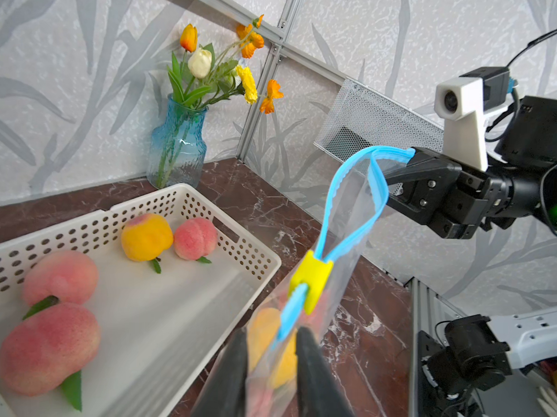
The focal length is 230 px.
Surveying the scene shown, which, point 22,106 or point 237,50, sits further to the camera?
point 237,50

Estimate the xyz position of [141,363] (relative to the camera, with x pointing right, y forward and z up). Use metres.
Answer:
(-0.176, 0.296, -0.186)

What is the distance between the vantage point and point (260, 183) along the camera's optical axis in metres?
0.799

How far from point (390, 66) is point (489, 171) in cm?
52.8

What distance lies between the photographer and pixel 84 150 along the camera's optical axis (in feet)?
1.516

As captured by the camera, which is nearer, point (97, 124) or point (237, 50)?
point (97, 124)

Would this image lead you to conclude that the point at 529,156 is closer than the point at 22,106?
Yes

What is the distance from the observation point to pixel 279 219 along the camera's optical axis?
0.687m

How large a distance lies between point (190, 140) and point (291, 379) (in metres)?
0.520

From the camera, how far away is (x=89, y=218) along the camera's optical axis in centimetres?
32.8

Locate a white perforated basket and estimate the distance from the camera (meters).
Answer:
(193, 191), 0.474 meters

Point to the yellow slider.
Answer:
[312,279]

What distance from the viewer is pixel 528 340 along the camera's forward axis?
0.376 meters

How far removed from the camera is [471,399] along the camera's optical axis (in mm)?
479

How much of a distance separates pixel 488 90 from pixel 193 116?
0.481m

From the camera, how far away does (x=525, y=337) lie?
379 mm

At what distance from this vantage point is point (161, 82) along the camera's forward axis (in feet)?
1.717

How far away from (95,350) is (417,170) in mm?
393

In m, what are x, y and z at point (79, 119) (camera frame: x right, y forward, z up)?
(-0.374, 0.428, 0.157)
